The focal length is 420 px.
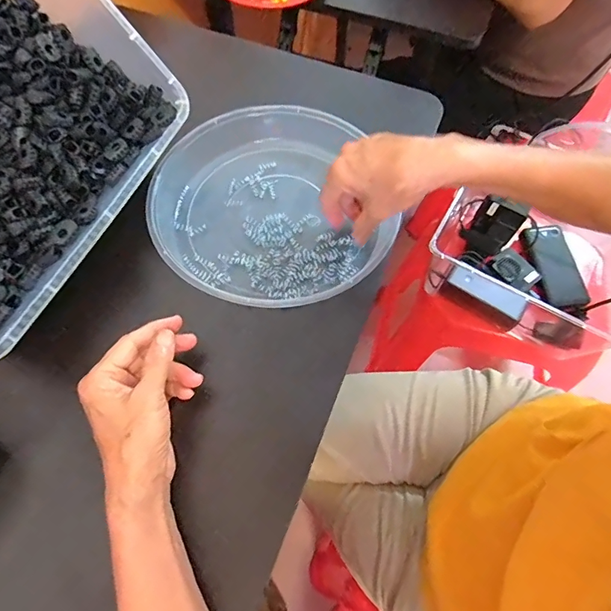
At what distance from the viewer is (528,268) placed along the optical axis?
70.9 cm

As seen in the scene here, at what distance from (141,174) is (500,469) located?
1.420 ft

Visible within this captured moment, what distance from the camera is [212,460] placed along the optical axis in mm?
379

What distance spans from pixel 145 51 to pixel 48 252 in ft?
0.658

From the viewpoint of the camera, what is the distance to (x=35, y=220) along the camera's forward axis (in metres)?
0.347

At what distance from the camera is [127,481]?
0.273m

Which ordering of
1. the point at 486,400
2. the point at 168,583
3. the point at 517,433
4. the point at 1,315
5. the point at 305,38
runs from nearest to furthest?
the point at 168,583 < the point at 1,315 < the point at 517,433 < the point at 486,400 < the point at 305,38

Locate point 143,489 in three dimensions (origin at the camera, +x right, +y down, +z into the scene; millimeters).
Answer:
(-103, 118, 275)

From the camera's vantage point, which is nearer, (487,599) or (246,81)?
(487,599)

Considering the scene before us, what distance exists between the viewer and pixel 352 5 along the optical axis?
2.200 ft

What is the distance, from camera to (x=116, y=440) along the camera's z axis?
0.281m

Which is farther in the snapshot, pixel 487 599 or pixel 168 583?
pixel 487 599

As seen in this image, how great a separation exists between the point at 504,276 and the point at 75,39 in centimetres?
65.5

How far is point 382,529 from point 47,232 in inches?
17.76

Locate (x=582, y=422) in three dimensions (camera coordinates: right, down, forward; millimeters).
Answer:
(254, 107, 375)

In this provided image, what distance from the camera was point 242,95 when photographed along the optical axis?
611 millimetres

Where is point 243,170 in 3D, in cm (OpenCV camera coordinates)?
(-6.6, -14.7, 45.4)

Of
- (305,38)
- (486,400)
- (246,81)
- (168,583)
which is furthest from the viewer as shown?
(305,38)

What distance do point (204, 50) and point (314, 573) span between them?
40.26 inches

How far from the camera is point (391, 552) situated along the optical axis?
0.466 m

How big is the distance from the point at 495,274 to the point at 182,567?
62.2cm

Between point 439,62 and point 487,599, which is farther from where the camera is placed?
point 439,62

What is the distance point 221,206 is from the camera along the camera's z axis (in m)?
0.432
